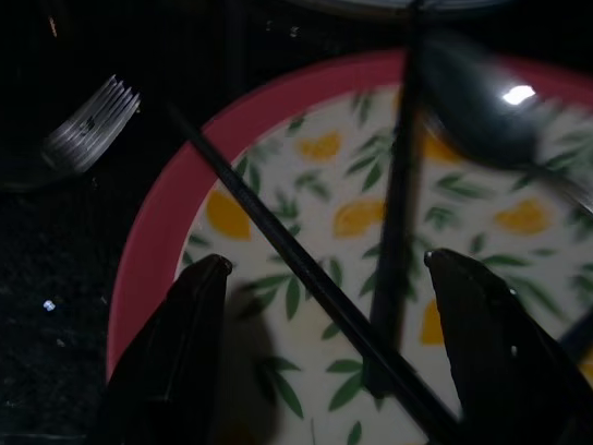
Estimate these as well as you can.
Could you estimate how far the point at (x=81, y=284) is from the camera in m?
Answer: About 0.127 m.
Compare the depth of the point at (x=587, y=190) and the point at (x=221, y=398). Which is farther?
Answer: That's the point at (x=587, y=190).
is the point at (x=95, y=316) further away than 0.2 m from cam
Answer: No
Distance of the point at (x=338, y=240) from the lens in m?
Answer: About 0.135 m from the camera.
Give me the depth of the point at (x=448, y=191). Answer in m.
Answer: Maybe 0.149 m.
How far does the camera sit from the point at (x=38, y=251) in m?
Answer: Approximately 0.134 m.
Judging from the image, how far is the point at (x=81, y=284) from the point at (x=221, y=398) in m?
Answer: ~0.055 m
